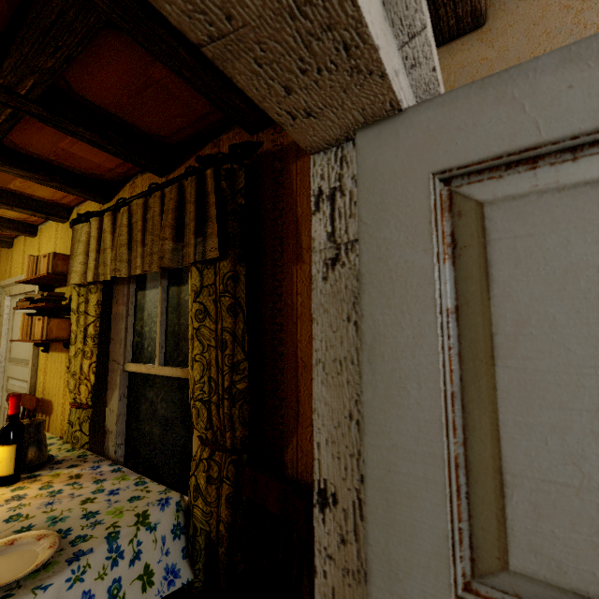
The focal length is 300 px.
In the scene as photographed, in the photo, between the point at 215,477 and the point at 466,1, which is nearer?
the point at 466,1

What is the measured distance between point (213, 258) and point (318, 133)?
105 cm

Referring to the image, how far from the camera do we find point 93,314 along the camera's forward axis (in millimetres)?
2211

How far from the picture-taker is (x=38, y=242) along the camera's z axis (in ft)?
11.1

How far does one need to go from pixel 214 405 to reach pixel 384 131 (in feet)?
4.42

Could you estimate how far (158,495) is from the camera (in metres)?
1.52

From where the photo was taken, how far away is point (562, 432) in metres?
0.41

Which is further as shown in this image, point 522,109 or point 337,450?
point 337,450

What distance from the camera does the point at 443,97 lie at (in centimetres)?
54

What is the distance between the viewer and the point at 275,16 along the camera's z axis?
401 mm

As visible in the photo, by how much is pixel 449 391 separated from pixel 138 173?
2.62 meters

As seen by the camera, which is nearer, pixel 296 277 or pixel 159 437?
pixel 296 277

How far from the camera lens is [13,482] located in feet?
5.38

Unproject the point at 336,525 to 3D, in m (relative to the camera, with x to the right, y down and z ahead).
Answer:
(0.08, 0.46, 0.61)

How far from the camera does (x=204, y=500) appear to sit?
142cm

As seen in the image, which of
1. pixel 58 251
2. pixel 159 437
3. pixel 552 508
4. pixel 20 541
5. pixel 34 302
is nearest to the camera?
pixel 552 508

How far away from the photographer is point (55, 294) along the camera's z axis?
261cm

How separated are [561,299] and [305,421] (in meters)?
1.13

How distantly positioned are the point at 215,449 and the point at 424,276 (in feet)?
4.32

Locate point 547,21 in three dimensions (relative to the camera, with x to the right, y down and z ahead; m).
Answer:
(0.82, -0.92, 0.99)

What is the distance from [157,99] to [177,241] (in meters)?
0.75

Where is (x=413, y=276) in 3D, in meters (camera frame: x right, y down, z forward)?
(0.20, -0.04, 0.54)

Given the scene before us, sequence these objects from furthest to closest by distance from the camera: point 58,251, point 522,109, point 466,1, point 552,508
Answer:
point 58,251, point 466,1, point 522,109, point 552,508
